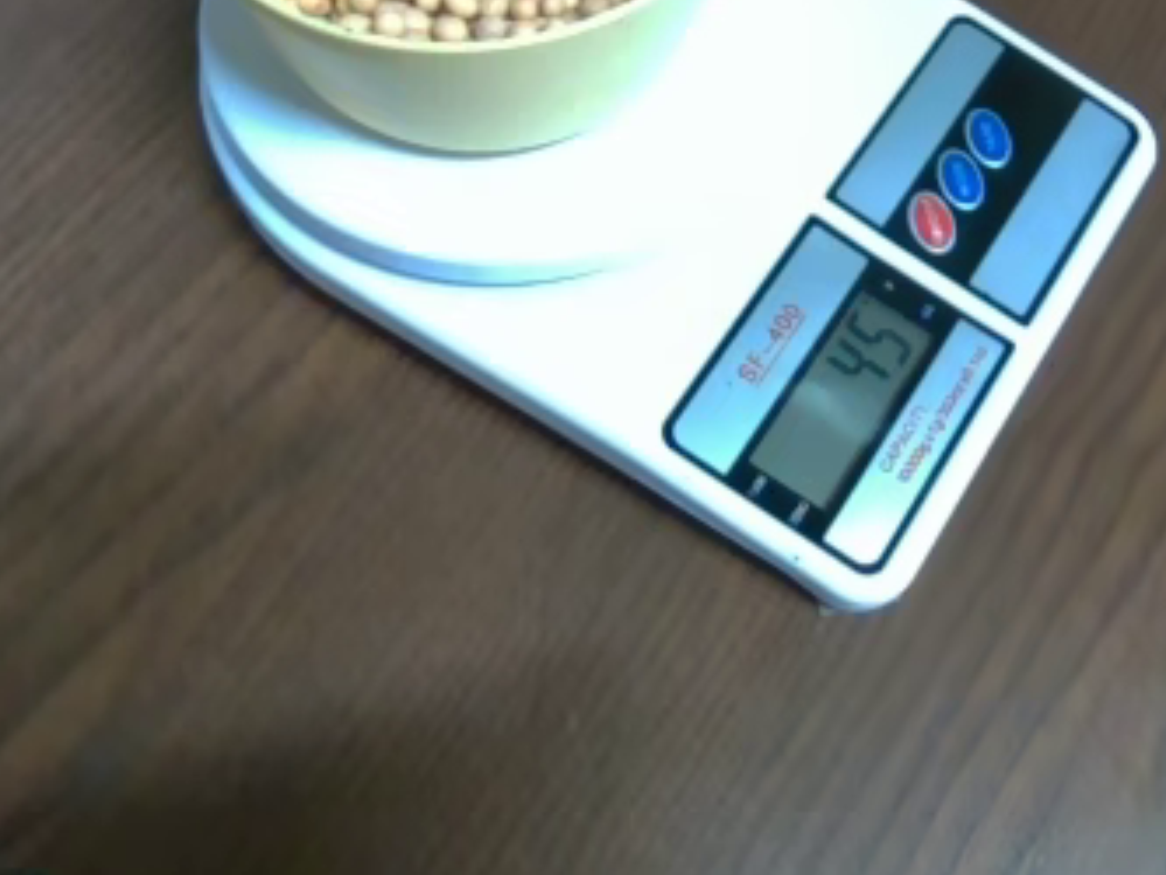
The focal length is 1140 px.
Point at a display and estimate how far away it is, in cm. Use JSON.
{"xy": [835, 411], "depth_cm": 24.8}
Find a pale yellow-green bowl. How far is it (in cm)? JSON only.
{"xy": [463, 96], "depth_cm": 21.6}
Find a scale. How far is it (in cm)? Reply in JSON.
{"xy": [758, 281], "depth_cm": 25.4}
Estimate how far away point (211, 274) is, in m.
0.278
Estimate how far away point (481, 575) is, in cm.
25.2
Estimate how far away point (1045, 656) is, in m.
0.248
